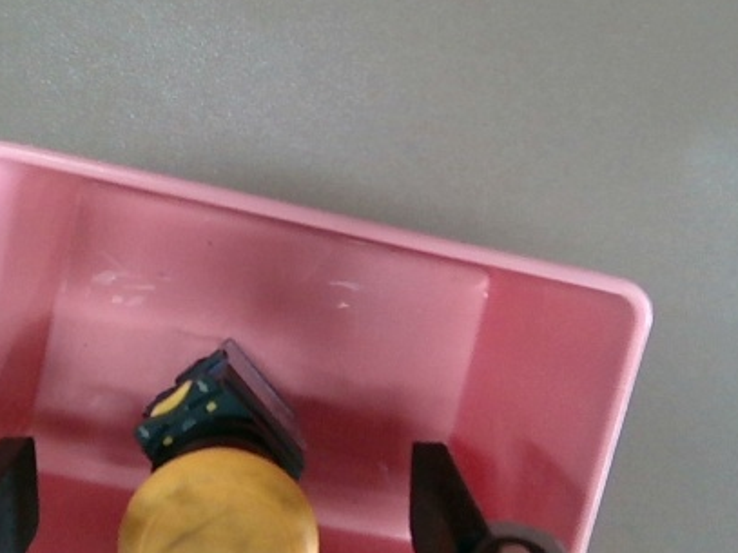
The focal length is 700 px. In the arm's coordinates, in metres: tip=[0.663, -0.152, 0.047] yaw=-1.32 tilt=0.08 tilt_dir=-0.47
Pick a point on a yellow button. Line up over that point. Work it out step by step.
Yellow button: pixel (220, 543)
Going straight down, the gripper lands at: (230, 464)
Gap right in the picture ≈ -0.002 m
Gap up in the picture ≈ -0.003 m
Picture right, in the arm's axes = (cos(yaw), sin(yaw)) = (cos(-1.32), sin(-1.32)) = (0.248, -0.969)
Picture up, in the arm's axes = (-sin(yaw), cos(yaw)) = (0.969, 0.248)
Move = gap right × picture right + gap up × picture up = -0.002 × (0.248, -0.969) + (-0.003) × (0.969, 0.248) = (-0.003, 0.001) m
New position = tip + move = (0.663, -0.152) + (-0.003, 0.001) = (0.660, -0.151) m
Distance to move = √((-0.003)² + 0.001²) = 0.003 m
Lined up already (within 0.02 m)? 0.003 < 0.02, so yes
